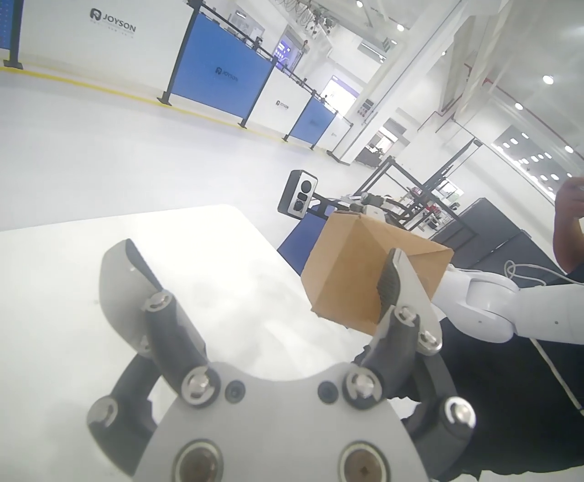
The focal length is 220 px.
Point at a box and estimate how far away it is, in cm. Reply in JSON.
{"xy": [349, 253], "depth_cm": 15.4}
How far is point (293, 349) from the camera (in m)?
0.490
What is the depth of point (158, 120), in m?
2.377
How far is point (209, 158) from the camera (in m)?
2.452
